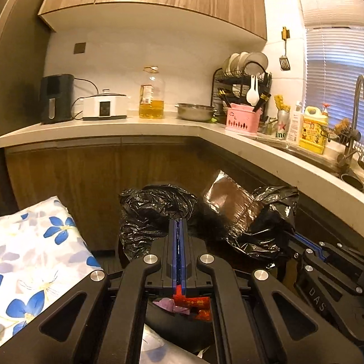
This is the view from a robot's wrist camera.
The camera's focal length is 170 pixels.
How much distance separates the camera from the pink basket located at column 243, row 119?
It's 28.1 inches away.
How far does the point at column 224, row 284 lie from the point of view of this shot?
The camera is 2.4 inches from the point at column 224, row 284.
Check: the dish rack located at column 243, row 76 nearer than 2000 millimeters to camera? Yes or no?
Yes.
